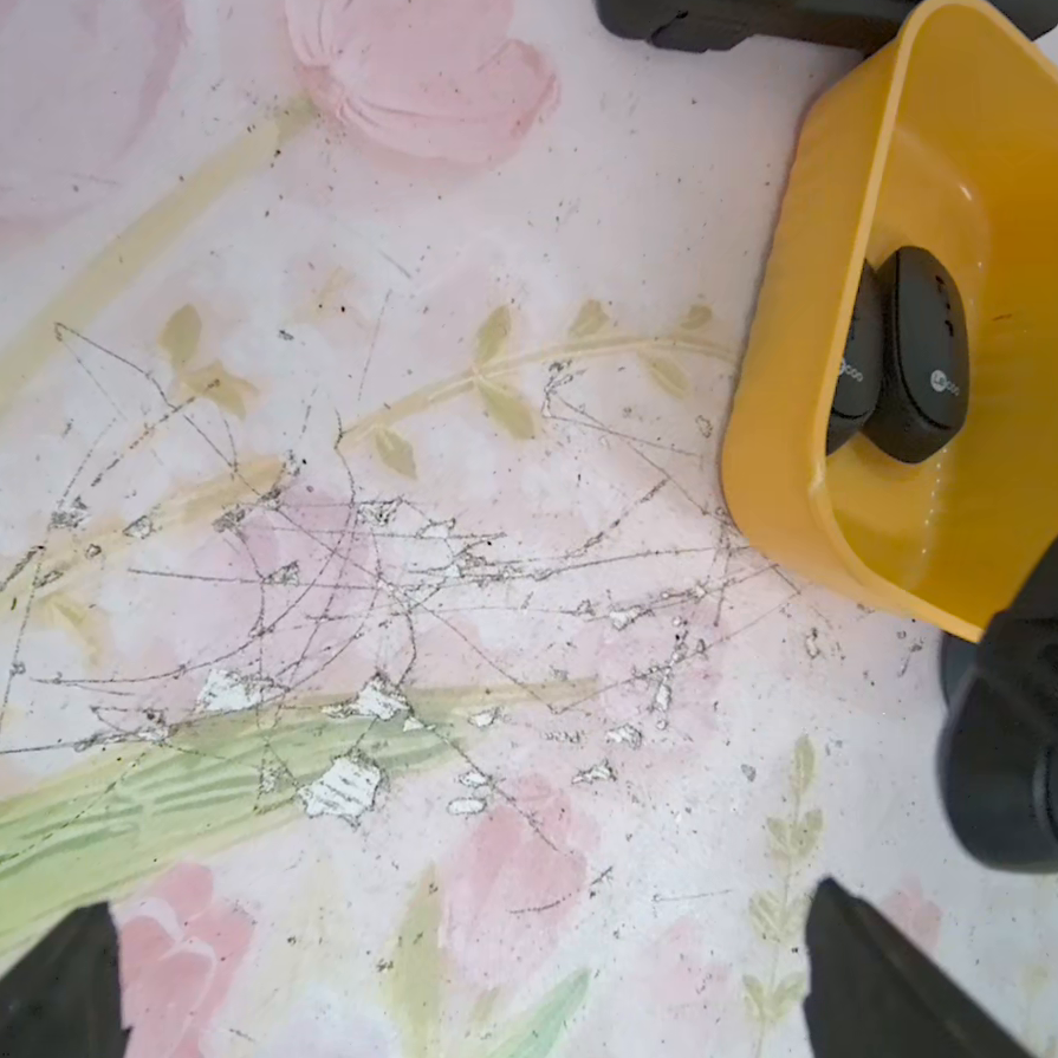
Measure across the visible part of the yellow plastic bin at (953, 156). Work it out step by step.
Physical span ≈ 24.9 cm
Opposite edges: (872, 605), (1010, 25)
Span in pixels = √((1010 - 872)² + (605 - 25)²) = 596 px
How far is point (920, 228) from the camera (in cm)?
40.3
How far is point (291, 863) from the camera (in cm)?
26.8
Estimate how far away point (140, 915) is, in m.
0.249
